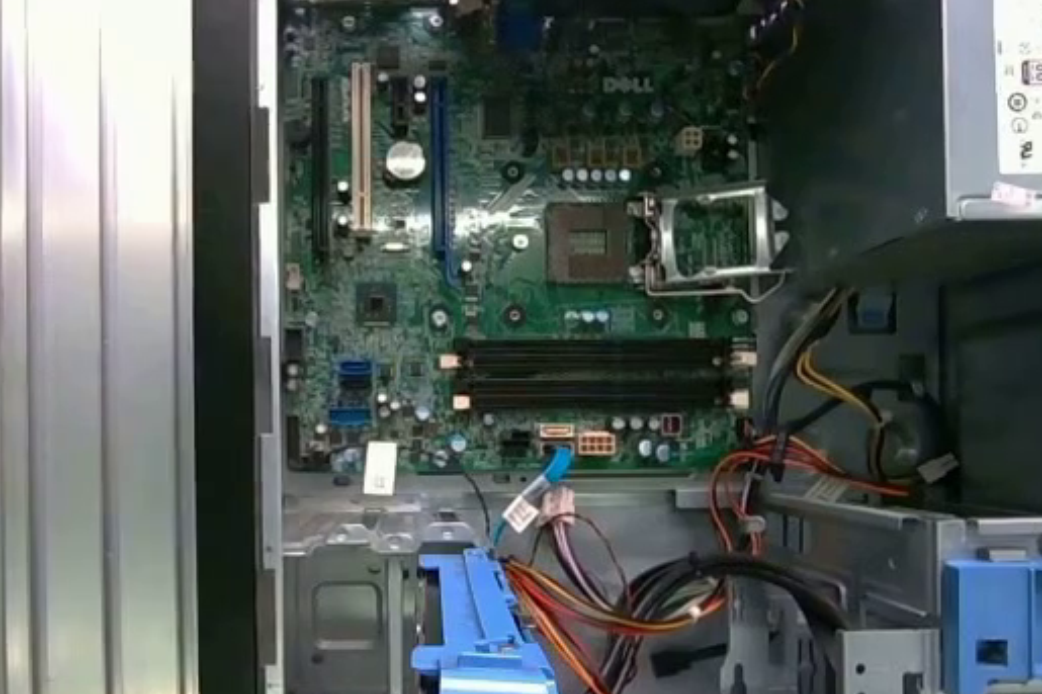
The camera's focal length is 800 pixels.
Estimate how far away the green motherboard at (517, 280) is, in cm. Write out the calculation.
Actual size ≈ 21.9 cm
Endpoints: (517, 49), (517, 470)
Size in pixels = 470 - 49 = 421 px
Depth = focal length * actual size / size in pixels = 800 * 21.9 / 421 = 41.6 cm
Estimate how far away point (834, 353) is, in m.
0.428
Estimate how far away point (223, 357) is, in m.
0.257
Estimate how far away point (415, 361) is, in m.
0.413
